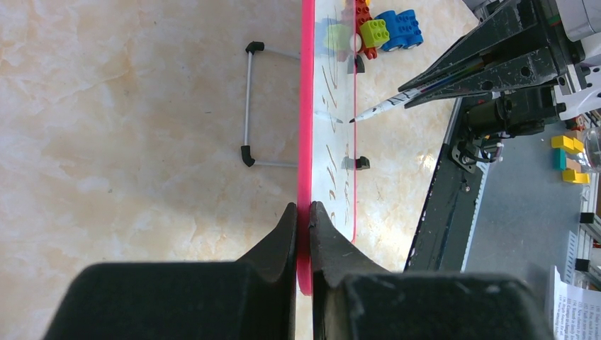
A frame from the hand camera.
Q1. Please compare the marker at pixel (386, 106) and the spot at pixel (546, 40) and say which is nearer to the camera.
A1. the spot at pixel (546, 40)

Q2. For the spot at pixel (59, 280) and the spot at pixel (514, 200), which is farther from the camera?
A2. the spot at pixel (514, 200)

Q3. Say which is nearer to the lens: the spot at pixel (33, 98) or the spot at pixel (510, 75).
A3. the spot at pixel (510, 75)

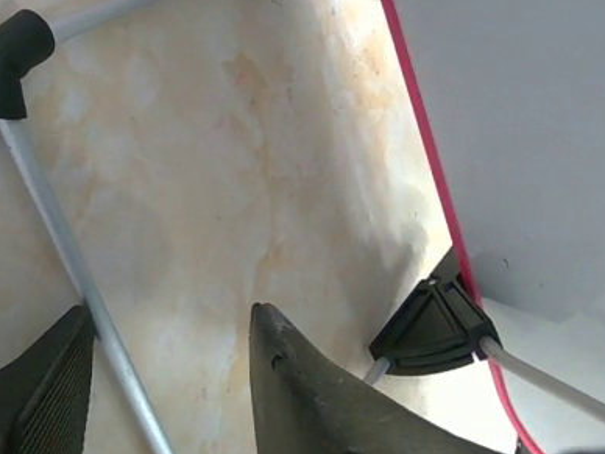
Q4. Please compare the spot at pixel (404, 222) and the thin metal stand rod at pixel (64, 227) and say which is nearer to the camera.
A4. the thin metal stand rod at pixel (64, 227)

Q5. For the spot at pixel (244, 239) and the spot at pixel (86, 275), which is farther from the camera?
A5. the spot at pixel (244, 239)

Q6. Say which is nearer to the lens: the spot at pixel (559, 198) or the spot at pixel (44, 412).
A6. the spot at pixel (44, 412)

